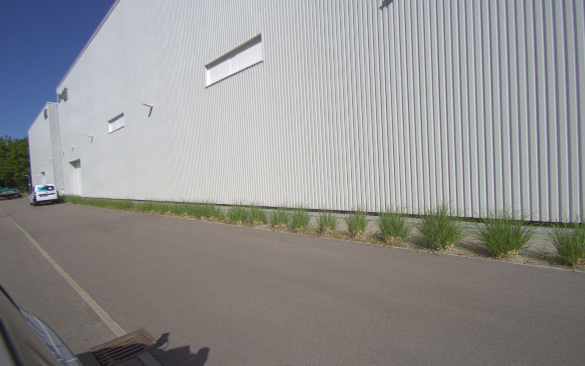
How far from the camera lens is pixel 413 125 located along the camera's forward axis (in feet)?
25.0

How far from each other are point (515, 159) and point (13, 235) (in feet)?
49.6

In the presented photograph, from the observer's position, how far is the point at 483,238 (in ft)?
15.2

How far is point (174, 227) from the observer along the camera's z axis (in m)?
9.63

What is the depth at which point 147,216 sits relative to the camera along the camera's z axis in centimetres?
1315

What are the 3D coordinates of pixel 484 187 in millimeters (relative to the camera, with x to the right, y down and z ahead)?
(4264, 112, 6596)

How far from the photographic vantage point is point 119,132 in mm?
23813

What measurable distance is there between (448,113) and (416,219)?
3160mm

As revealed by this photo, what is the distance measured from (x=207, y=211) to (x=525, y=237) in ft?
28.2

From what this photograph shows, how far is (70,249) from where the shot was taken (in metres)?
7.48

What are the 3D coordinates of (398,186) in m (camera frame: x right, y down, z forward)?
(2.88, 0.11, 7.97)

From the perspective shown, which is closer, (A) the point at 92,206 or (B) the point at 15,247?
(B) the point at 15,247

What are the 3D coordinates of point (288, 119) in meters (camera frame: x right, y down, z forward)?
(0.02, -2.13, 10.69)

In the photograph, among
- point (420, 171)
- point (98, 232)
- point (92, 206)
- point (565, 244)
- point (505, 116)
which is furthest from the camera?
point (92, 206)

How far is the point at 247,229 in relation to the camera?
26.9ft

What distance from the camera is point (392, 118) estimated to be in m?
7.96

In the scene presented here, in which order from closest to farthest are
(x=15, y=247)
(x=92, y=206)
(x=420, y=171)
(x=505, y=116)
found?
(x=505, y=116) < (x=420, y=171) < (x=15, y=247) < (x=92, y=206)

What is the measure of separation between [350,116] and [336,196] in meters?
2.39

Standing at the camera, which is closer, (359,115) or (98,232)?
(359,115)

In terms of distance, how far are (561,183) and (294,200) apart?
6987 millimetres

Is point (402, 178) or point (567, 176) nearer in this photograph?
point (567, 176)

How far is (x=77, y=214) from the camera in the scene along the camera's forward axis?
1732 cm

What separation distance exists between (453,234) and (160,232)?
25.1 feet
